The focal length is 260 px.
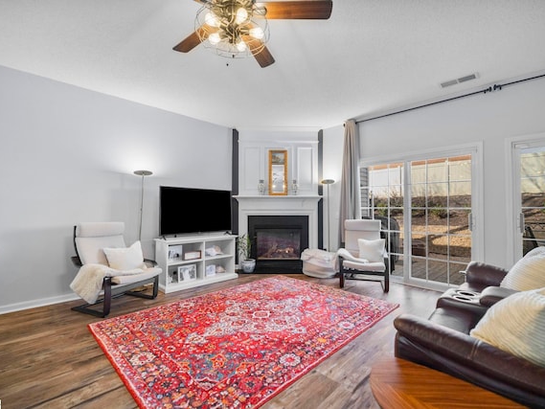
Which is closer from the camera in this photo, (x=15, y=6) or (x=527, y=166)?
(x=15, y=6)

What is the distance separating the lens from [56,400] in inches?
61.3

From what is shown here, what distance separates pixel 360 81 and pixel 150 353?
353cm

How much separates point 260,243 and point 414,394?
4092 mm

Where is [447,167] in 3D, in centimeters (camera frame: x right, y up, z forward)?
(251, 54, 363)

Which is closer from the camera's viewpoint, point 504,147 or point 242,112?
point 504,147

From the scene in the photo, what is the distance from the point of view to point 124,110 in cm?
378

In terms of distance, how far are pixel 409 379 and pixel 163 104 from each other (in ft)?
14.0

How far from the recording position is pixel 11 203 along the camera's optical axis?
9.79 ft

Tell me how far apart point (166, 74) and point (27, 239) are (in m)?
2.50

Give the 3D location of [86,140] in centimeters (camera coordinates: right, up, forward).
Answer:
(-244, 85, 348)

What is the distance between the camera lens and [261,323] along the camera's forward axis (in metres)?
2.50

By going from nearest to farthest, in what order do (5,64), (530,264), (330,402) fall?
(330,402) < (530,264) < (5,64)

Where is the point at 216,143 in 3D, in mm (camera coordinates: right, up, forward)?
(-1019, 1134, 4813)

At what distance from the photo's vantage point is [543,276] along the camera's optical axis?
164 cm

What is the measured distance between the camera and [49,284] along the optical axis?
3.20 m

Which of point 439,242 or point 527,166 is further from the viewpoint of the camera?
point 439,242

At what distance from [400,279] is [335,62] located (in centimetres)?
330

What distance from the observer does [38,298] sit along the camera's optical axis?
3117mm

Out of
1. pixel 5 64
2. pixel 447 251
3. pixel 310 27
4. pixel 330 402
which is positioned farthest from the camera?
pixel 447 251

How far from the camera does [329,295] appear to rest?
3.30 meters

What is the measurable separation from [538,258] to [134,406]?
2.78 m

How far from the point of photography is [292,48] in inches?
99.0
